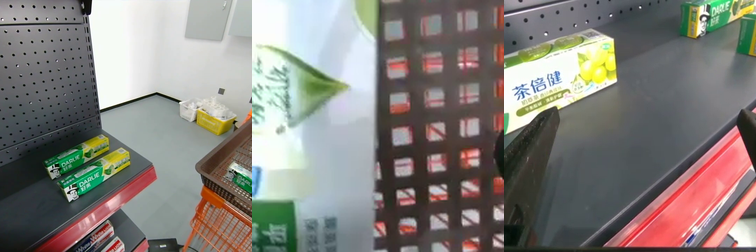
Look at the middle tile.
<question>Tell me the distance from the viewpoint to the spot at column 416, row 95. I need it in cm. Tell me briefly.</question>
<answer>The camera is 15.1 cm from the spot at column 416, row 95.</answer>
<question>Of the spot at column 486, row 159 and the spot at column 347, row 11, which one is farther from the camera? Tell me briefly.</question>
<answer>The spot at column 486, row 159, I'd say.</answer>
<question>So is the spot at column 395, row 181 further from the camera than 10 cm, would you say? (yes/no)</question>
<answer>yes</answer>
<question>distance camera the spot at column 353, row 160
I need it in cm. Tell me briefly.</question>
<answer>Estimated at 11.3 cm.</answer>
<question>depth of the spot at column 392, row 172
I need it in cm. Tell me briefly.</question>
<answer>15.8 cm from the camera.</answer>
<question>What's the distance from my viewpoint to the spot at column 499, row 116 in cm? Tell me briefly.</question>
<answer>Maybe 16.0 cm.</answer>
